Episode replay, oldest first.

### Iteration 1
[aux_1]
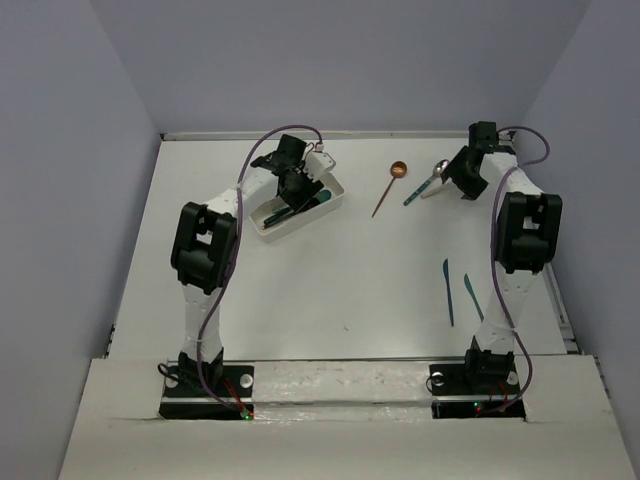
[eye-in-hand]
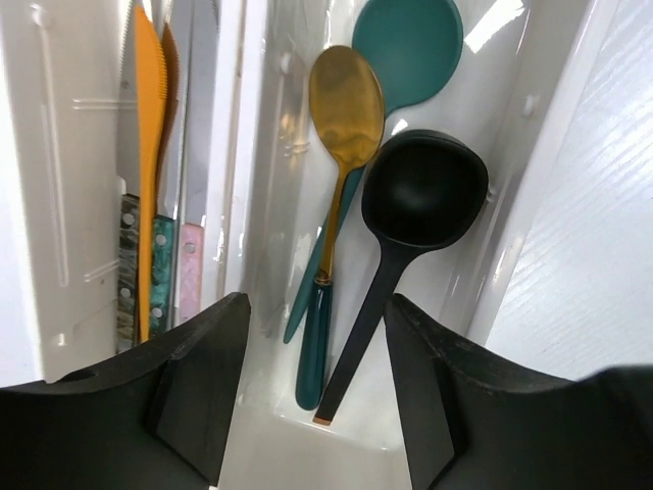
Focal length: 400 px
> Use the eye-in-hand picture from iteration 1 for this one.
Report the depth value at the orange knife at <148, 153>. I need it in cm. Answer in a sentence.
The distance between the camera and the orange knife at <148, 153> comes out to 19.3 centimetres.
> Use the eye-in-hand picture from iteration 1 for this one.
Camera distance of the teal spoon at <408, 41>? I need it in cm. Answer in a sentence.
Measured from the camera, the teal spoon at <408, 41> is 15.0 centimetres away.

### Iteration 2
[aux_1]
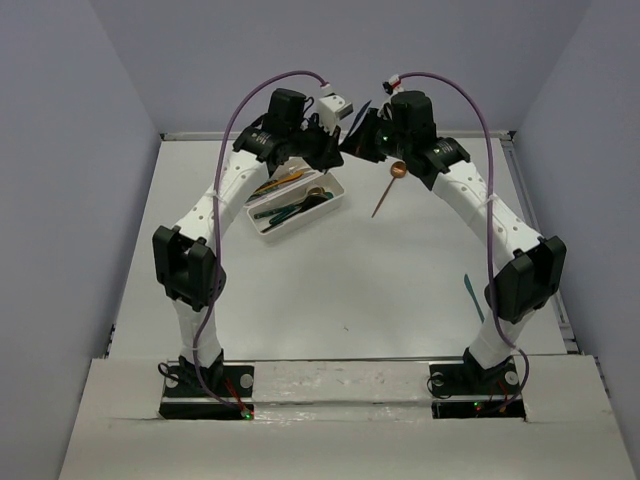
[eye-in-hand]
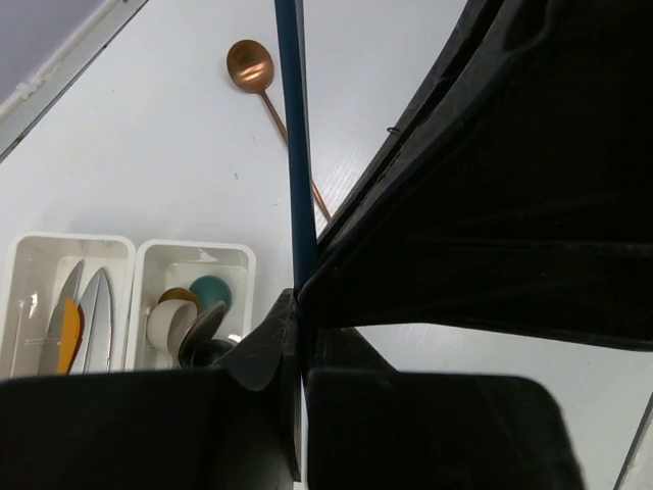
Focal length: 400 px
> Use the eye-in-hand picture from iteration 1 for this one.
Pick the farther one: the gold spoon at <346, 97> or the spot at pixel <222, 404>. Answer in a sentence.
Depth comparison of the gold spoon at <346, 97> and the spot at pixel <222, 404>: the farther is the gold spoon at <346, 97>.
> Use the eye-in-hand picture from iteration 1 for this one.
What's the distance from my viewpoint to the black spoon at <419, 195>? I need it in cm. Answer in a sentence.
The distance from the camera to the black spoon at <419, 195> is 15.6 centimetres.
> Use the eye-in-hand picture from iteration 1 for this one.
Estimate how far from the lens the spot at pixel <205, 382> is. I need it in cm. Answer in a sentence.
The distance between the camera and the spot at pixel <205, 382> comes out to 10.0 centimetres.
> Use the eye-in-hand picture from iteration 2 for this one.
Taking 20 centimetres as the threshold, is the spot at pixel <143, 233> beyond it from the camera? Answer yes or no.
yes
